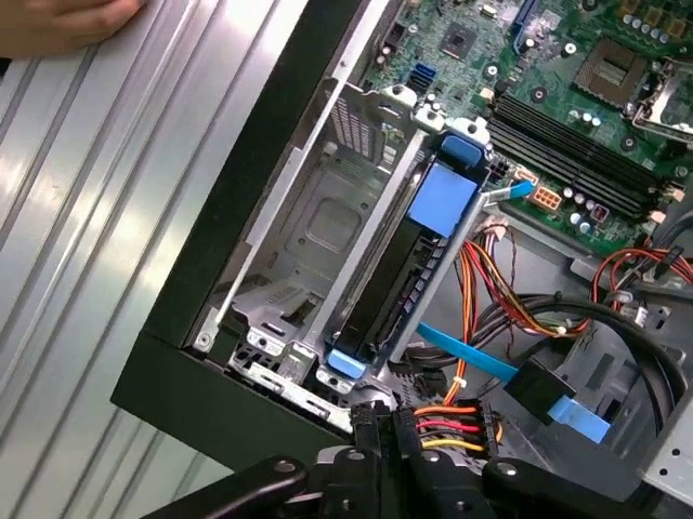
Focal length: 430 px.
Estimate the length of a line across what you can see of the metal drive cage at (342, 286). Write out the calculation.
True size ≈ 14.3 cm
Edges: (282, 404), (434, 110)
Size in pixels = √((434 - 282)² + (404 - 110)²) = 331 px
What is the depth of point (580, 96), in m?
0.318
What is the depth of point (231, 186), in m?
0.174
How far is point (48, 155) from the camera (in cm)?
35.9
